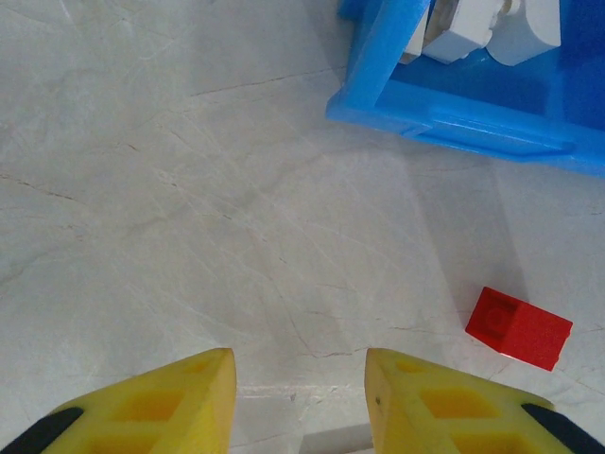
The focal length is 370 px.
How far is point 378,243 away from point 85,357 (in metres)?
0.173

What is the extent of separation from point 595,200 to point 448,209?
105mm

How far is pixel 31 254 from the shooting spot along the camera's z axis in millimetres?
187

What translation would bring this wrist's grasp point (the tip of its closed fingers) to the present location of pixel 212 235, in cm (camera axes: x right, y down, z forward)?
(-4.7, -3.1, 10.8)

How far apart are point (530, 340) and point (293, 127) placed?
0.178m

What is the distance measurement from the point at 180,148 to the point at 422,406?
17.0 cm

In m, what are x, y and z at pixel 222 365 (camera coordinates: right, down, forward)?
(-0.016, 0.029, 0.079)

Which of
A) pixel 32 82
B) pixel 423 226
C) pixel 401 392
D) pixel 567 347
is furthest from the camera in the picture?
pixel 567 347

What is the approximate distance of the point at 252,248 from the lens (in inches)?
8.09

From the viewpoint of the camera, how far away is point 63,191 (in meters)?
0.186

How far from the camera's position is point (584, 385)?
0.835ft

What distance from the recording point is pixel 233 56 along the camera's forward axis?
0.633 ft

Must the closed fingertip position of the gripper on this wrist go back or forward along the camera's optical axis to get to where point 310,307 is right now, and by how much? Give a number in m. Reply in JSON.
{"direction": "forward", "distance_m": 0.122}

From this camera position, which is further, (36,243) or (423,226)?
(423,226)

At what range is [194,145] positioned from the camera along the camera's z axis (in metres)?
0.195

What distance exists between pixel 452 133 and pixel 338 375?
15.0 centimetres

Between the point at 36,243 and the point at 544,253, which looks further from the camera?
the point at 544,253

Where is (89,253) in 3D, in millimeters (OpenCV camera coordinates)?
(-108, 13, 191)

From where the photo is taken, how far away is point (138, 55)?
0.185 metres

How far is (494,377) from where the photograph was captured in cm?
24.2

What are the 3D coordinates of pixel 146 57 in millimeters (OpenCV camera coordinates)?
(-76, -86, 186)

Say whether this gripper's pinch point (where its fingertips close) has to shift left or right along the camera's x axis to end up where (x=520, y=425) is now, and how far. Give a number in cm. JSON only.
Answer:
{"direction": "right", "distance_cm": 3.4}

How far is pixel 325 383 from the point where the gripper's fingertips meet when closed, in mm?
142

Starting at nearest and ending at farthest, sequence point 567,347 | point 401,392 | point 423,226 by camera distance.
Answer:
point 401,392
point 423,226
point 567,347

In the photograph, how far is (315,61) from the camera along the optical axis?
20.0 centimetres

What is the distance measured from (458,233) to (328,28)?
0.140 meters

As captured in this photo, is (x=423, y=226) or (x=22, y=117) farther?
(x=423, y=226)
